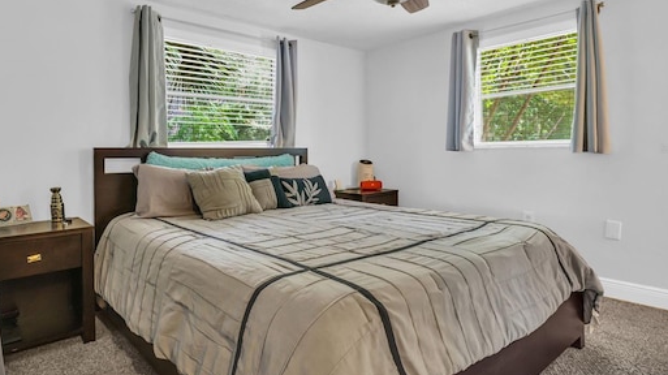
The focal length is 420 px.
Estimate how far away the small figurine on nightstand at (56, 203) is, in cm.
261.0
